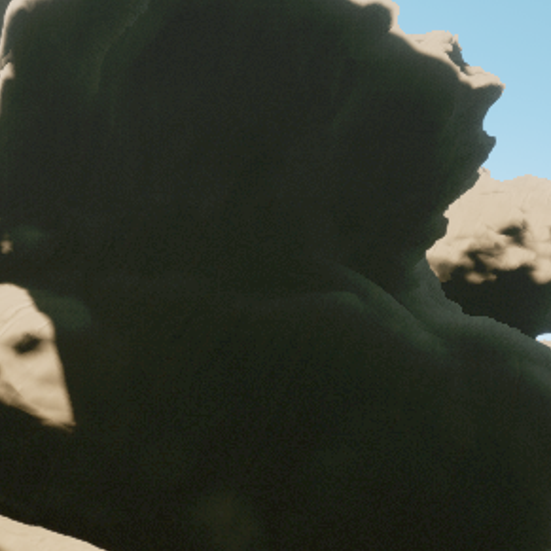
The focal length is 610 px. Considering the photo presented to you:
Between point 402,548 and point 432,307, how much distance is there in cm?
2373

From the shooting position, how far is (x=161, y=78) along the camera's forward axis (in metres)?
36.0

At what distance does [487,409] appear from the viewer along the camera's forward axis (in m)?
34.9

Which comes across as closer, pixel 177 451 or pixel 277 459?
pixel 177 451

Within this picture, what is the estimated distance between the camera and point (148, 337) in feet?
114

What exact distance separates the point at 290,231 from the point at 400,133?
1138 centimetres

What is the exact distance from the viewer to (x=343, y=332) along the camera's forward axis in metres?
37.4

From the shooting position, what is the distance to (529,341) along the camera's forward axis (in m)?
41.2

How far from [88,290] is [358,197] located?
2060cm

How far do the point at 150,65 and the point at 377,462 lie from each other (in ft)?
84.2

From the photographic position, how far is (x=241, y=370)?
36455 millimetres

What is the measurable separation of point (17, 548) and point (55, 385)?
9905mm

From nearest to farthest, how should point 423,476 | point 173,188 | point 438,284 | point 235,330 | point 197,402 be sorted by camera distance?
point 423,476 < point 197,402 < point 235,330 < point 173,188 < point 438,284

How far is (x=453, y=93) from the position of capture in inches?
1791

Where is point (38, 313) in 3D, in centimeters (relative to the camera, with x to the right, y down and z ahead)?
(-1287, 205, 3164)

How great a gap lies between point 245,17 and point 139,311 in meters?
18.2

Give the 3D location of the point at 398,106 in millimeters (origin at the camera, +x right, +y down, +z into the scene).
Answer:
(8437, -11791, 44291)

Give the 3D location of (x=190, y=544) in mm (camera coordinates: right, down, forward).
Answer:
(-4324, 13456, 29442)

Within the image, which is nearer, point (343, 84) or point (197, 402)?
point (197, 402)

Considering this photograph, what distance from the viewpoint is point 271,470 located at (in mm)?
33850

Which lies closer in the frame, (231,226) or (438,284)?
(231,226)

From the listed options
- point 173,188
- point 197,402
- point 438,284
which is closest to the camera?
point 197,402

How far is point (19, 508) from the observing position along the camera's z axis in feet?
91.6
